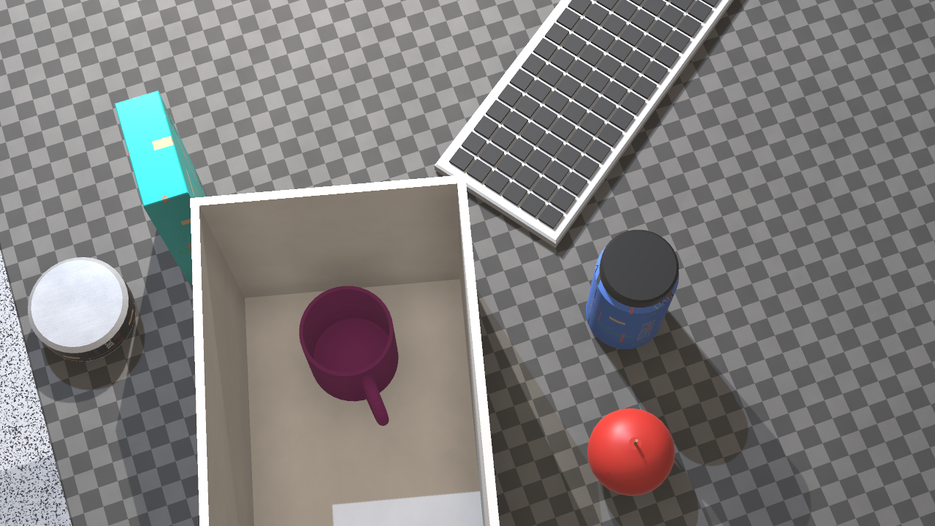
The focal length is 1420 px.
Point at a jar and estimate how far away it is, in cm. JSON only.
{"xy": [632, 288], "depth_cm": 110.4}
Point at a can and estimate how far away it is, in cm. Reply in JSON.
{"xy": [81, 309], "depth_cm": 119.8}
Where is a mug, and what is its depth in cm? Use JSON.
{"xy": [350, 345], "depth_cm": 121.5}
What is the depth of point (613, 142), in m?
1.266
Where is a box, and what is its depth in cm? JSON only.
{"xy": [161, 172], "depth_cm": 107.6}
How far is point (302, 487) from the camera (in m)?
1.179
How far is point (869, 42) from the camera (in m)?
1.317
